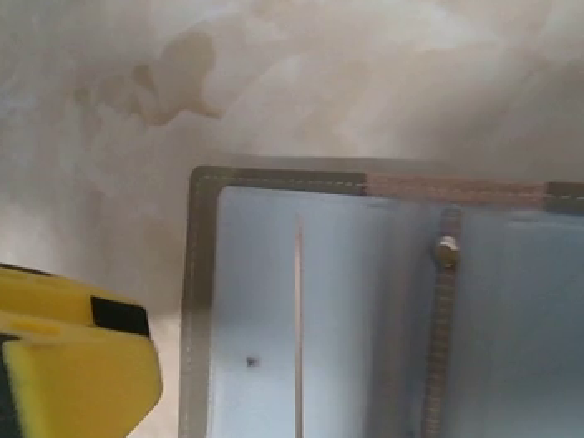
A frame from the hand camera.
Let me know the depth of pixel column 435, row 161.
14.6 cm

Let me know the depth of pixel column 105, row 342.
13.6 cm

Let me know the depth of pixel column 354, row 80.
16.1 cm

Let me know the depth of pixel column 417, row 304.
14.7 cm

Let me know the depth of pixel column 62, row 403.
12.4 cm

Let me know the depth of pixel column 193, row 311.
20.0 cm

